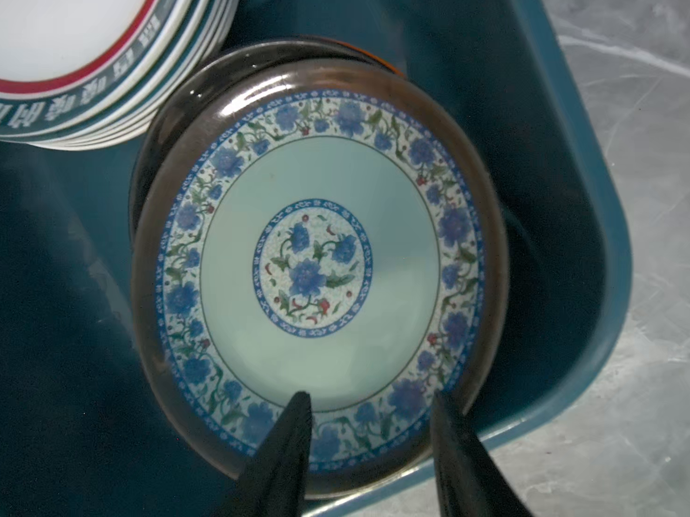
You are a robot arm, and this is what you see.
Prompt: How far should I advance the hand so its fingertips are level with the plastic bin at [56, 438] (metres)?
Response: 0.023 metres

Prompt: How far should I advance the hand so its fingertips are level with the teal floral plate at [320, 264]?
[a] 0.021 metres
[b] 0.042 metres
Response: [b]

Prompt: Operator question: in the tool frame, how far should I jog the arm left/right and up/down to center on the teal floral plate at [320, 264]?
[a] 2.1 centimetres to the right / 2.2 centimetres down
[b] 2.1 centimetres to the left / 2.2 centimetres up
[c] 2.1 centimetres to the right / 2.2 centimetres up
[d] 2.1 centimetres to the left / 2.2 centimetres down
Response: [b]

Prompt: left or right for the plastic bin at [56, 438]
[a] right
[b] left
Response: [b]

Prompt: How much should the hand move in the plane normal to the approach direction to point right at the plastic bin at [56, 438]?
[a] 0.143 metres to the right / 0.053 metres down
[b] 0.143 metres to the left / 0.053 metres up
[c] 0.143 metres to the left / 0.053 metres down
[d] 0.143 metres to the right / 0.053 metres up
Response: [c]

